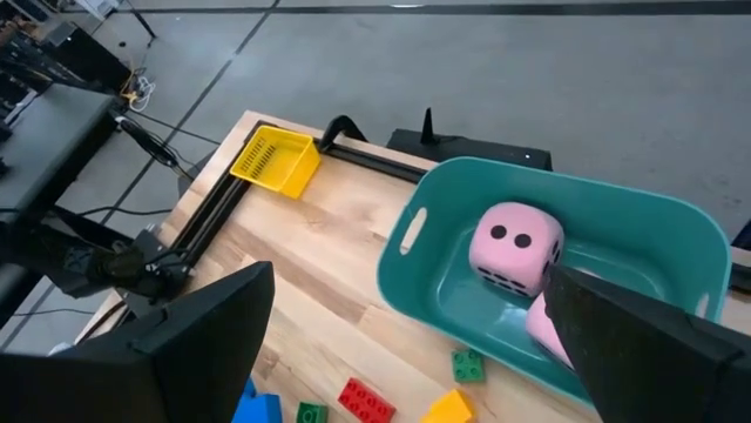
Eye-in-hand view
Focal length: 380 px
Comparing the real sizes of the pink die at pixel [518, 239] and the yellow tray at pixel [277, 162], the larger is the yellow tray.
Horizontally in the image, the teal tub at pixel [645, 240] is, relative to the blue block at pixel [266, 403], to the right.
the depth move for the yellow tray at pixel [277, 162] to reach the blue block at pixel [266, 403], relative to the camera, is closer
